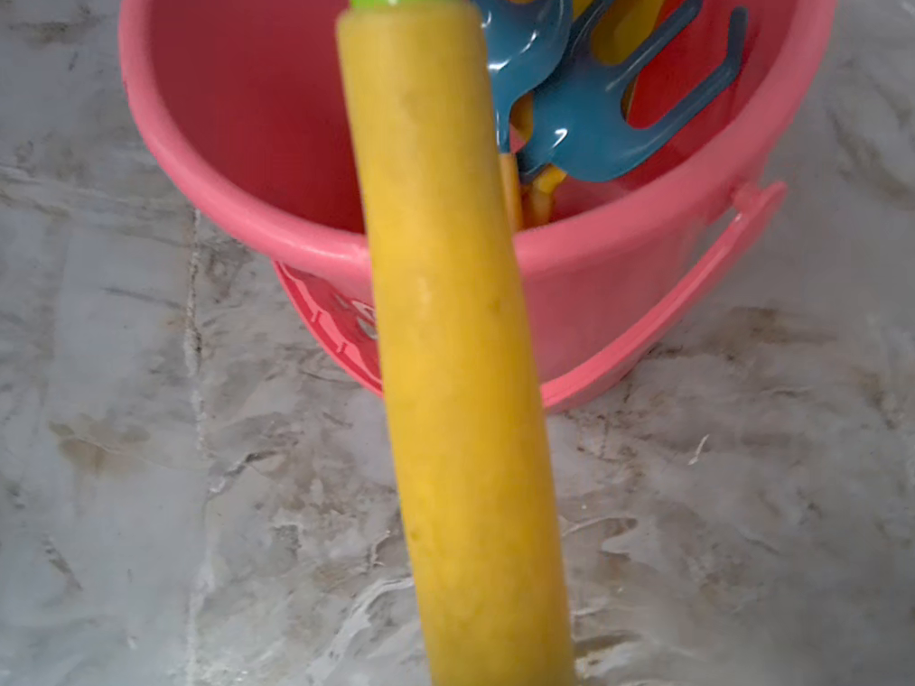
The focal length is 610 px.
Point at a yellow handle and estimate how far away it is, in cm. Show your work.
Pixel: (450, 301)
Endpoints: (384, 386), (534, 363)
Size in the image = √((534 − 384)² + (386 − 363)²) = 152 px
Physical size ≈ 2.0 cm
Distance from the camera = focal length × physical size / size in the image = 610 × 2.0 / 152 = 8.0 cm
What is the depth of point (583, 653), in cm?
28.0
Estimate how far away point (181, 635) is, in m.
0.294
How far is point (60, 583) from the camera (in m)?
0.306
